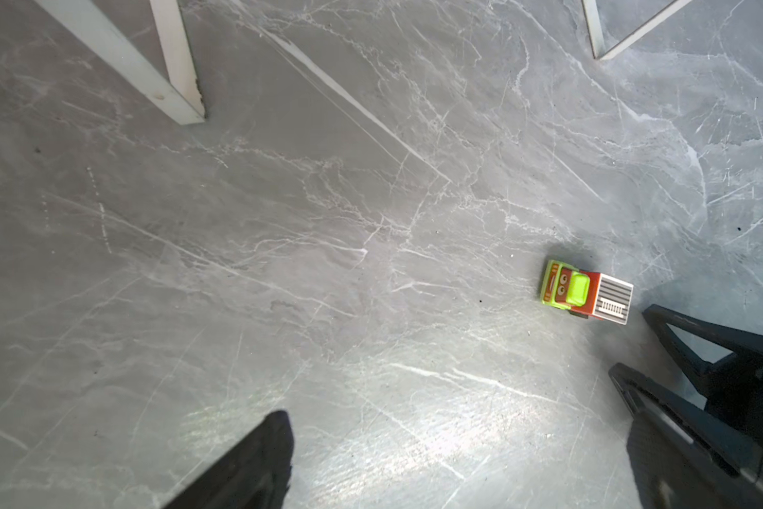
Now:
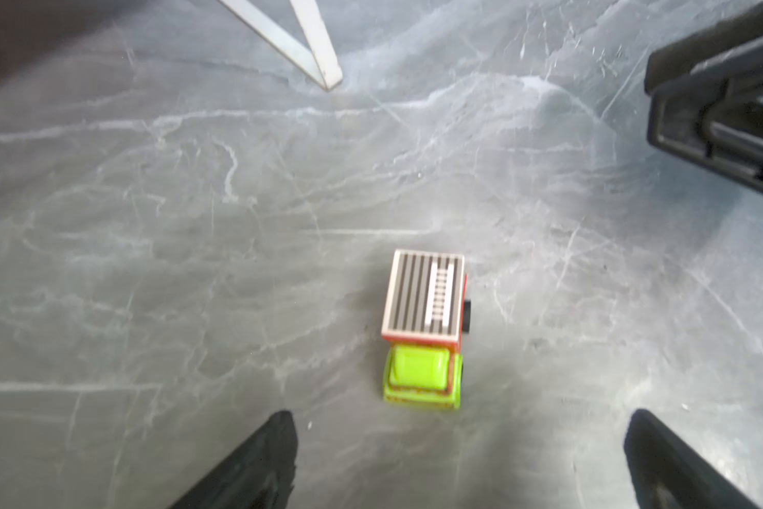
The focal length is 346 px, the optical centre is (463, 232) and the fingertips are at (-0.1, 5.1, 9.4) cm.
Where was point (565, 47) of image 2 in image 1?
[718, 145]
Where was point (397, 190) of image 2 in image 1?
[599, 163]
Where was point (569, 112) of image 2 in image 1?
[696, 188]
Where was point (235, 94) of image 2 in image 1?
[543, 9]
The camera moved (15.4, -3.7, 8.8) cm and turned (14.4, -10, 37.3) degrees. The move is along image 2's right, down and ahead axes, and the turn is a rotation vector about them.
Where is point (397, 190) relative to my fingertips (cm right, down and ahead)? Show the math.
Same point in image 1: (599, 163)
Lens distortion: small
Without the rotation = (599, 163) rotated by (-14.4, 10, -37.3) degrees = (615, 154)
Parallax in x = 615 - 397 = 218 px
Pixels from centre = 615 - 463 = 152 px
Depth = (focal length * move right - pixels from centre * move ahead) / parallax = (346 * 15.4 - 152 * 8.8) / 218 = (5328.4 - 1337.6) / 218 = 3990.8 / 218 = 18.3 cm
Right of the camera = (x - centre x) * depth / focal length = (397 - 463) * 18.3 / 346 = -3.5 cm
Down from the camera = (y - centre y) * depth / focal length = (190 - 232) * 18.3 / 346 = -2.2 cm
Offset = (right, down, depth) - fingertips = (-3.5, -2.2, 18.3) - (-0.1, 5.1, 9.4) = (-3.4, -7.3, 8.9) cm
Between the fingers? no
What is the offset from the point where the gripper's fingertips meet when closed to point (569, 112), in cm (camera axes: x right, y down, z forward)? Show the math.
Same point in image 1: (696, 188)
Lens distortion: small
Without the rotation = (696, 188) rotated by (-14.4, 10, -37.3) degrees = (719, 107)
Parallax in x = 719 - 569 = 150 px
Pixels from centre = 719 - 463 = 256 px
Depth = (focal length * move right - pixels from centre * move ahead) / parallax = (346 * 15.4 - 256 * 8.8) / 150 = (5328.4 - 2252.8) / 150 = 3075.6 / 150 = 20.5 cm
Right of the camera ~ 6.3 cm
Down from the camera ~ -6.6 cm
Offset = (right, down, depth) - fingertips = (6.3, -6.6, 20.5) - (-0.1, 5.1, 9.4) = (6.4, -11.7, 11.1) cm
Between the fingers? no
